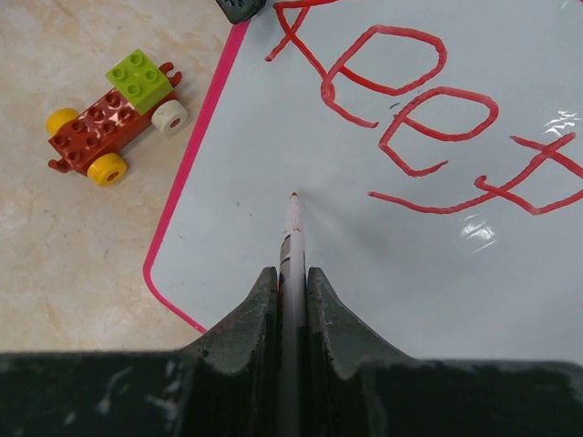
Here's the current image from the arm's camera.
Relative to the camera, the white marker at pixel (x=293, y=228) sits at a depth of 6.5 inches.
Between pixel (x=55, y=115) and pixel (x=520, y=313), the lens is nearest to pixel (x=520, y=313).
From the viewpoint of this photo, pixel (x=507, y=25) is 4.9 inches away.
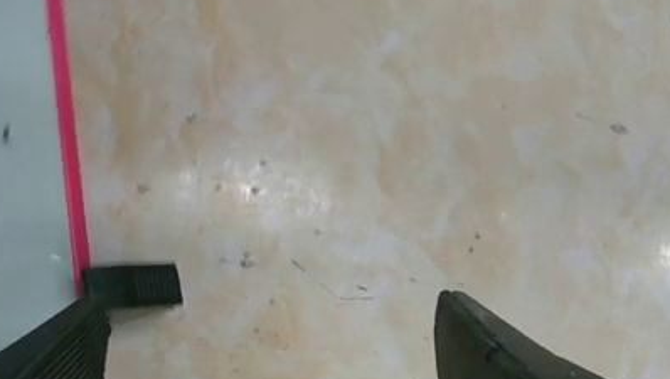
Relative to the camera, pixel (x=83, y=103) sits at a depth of 9.3 inches.
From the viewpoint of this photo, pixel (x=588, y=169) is 11.2 inches away.
